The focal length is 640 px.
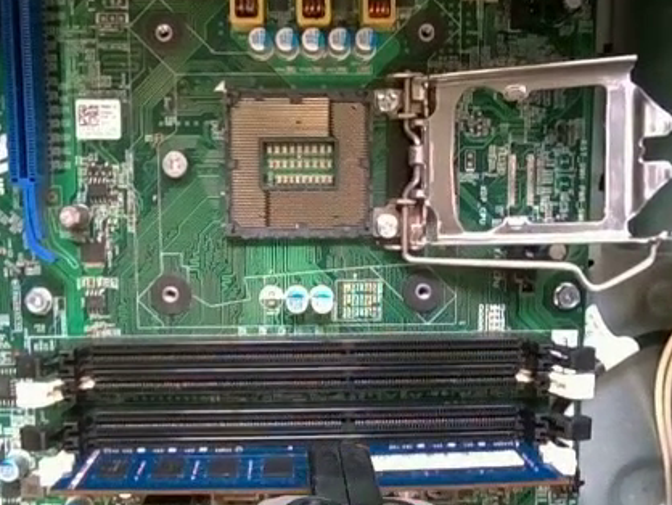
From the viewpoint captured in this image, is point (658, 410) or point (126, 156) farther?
point (658, 410)

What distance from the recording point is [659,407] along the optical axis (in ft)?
0.671

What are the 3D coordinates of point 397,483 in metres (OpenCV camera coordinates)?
(0.017, 0.062, 0.168)

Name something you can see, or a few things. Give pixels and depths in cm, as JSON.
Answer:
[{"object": "motherboard", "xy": [182, 221], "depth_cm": 18.5}]

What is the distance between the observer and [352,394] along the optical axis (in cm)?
18.6

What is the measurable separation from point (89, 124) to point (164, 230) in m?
0.037

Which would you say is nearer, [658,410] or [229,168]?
[229,168]

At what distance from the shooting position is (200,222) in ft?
0.608

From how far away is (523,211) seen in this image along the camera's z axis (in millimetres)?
193

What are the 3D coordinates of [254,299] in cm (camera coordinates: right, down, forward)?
(-2.4, 1.4, 18.8)

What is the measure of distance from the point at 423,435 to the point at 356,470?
0.043 metres

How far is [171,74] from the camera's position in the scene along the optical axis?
183mm

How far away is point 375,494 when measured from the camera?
0.131 meters

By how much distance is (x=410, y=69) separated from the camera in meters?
0.188

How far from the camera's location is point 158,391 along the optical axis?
7.14 inches

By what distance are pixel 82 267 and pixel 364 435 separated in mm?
96

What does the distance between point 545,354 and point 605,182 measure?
0.165 ft
